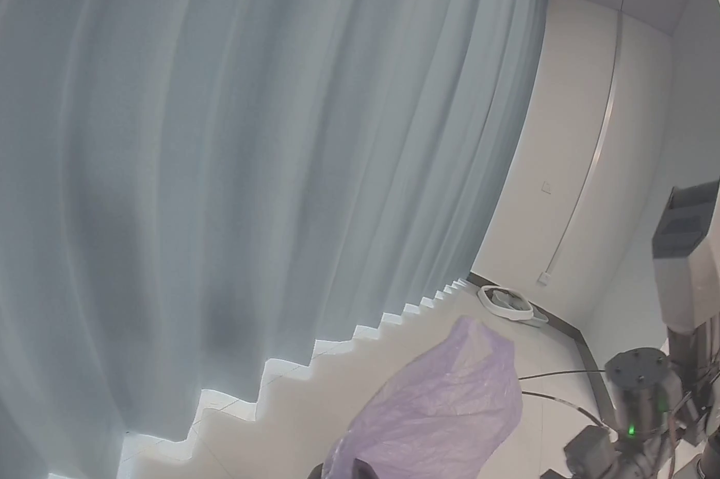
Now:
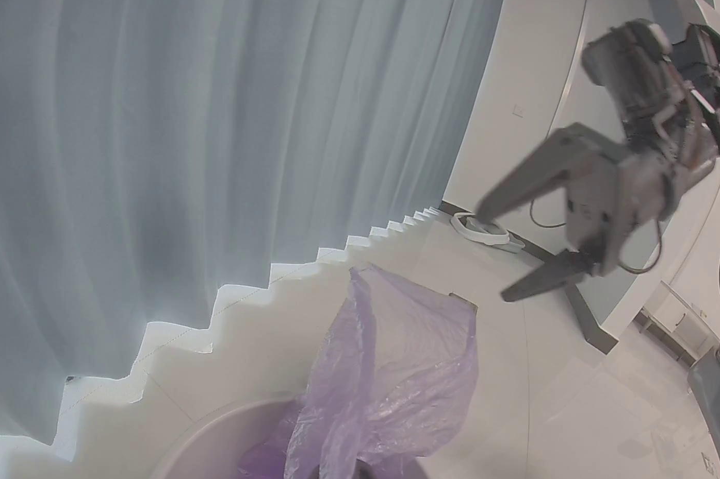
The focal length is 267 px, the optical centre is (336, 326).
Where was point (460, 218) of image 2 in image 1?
[487, 291]
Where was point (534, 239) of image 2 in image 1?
[557, 313]
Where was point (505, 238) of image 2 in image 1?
[529, 313]
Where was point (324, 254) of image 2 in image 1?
[360, 331]
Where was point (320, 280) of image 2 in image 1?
[355, 356]
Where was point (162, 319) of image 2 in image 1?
[215, 388]
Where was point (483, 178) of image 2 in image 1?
[511, 252]
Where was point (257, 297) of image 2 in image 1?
[298, 373]
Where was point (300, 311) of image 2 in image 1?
[336, 388]
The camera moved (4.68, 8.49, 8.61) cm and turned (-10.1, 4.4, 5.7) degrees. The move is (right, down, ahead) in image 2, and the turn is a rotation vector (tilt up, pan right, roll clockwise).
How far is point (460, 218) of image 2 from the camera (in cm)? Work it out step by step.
Match in image 1: (487, 291)
Lens distortion: too large to triangulate
Depth ≈ 179.7 cm
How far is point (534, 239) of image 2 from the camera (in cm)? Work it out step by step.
Match in image 1: (557, 313)
Lens distortion: too large to triangulate
Depth ≈ 169.7 cm
